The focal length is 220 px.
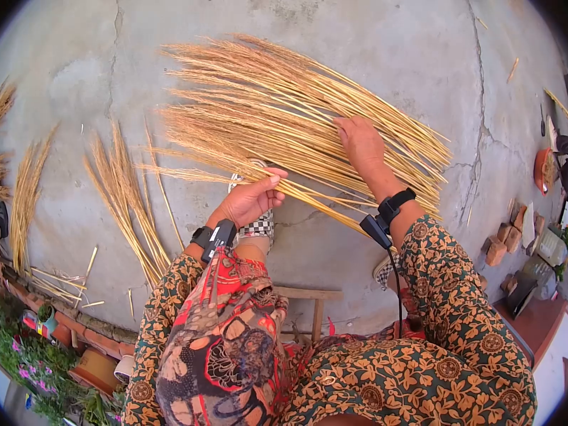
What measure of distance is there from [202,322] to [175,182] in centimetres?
37.7

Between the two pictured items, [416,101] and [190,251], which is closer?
[190,251]

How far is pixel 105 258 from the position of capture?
520 mm

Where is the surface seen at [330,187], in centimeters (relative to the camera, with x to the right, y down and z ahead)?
(10.8, -6.0, 49.8)

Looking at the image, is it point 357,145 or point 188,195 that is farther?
point 188,195

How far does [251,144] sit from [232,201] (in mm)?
130

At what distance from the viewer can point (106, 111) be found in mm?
358

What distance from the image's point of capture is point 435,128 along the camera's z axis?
461mm

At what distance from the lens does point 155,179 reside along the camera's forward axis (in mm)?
445

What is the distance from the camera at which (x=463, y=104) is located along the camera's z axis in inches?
17.16

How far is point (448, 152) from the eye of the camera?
1.584 feet

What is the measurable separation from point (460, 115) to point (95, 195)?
1079 millimetres

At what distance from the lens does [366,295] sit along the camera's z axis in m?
0.660

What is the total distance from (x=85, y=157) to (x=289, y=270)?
25.36 inches

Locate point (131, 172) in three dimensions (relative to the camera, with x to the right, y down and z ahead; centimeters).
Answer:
(-36.3, -10.1, 42.7)

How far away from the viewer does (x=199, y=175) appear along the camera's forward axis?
0.362 m

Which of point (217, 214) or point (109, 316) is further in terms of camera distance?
point (109, 316)

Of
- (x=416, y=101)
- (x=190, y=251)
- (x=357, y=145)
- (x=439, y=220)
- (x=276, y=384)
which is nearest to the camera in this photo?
(x=276, y=384)

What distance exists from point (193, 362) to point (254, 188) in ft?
0.956

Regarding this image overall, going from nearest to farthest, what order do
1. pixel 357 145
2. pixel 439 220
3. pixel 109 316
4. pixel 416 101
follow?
pixel 357 145
pixel 416 101
pixel 439 220
pixel 109 316

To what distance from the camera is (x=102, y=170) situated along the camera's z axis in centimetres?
40.0

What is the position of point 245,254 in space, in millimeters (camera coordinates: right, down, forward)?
(-65, 71, 366)

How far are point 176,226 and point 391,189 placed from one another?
485 mm
